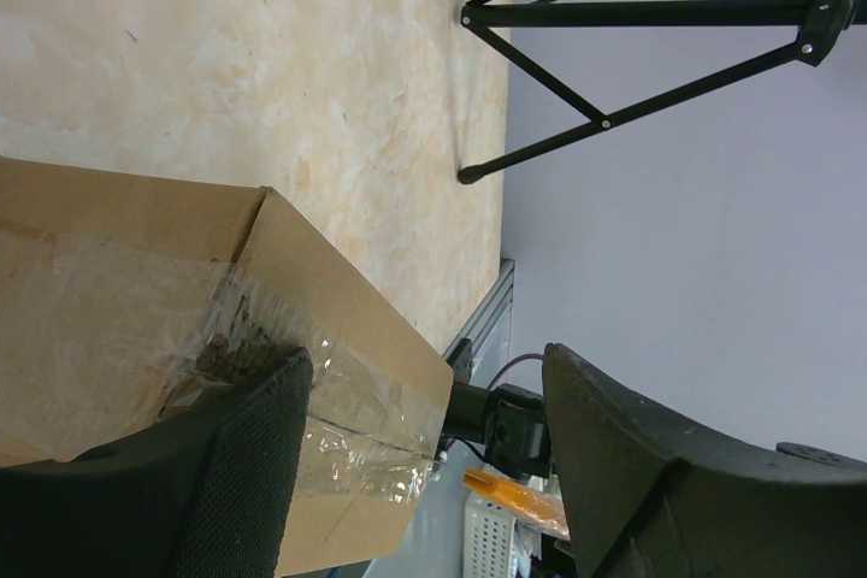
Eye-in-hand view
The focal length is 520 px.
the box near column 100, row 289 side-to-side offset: 7.8 centimetres to the left
